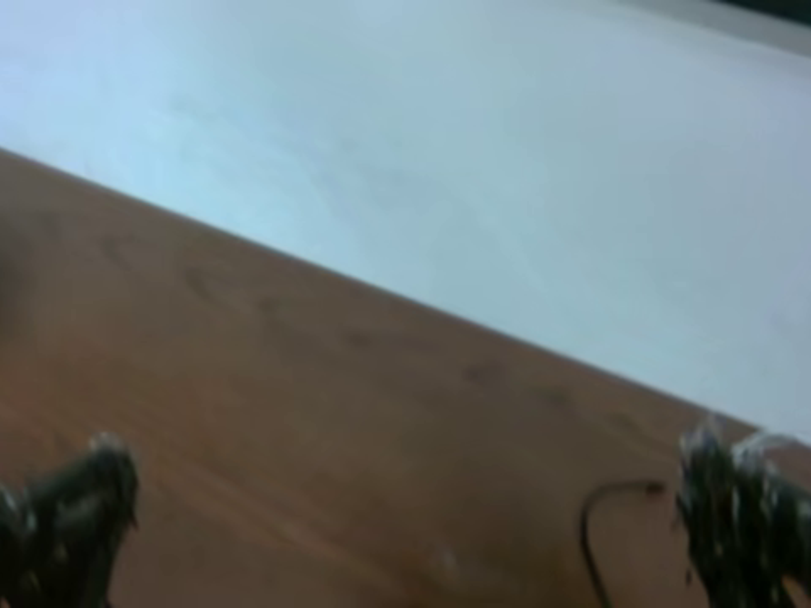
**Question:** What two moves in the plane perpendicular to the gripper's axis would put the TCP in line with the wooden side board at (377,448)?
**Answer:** 20 mm to the left / 247 mm down.

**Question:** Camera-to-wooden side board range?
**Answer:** 483 mm.

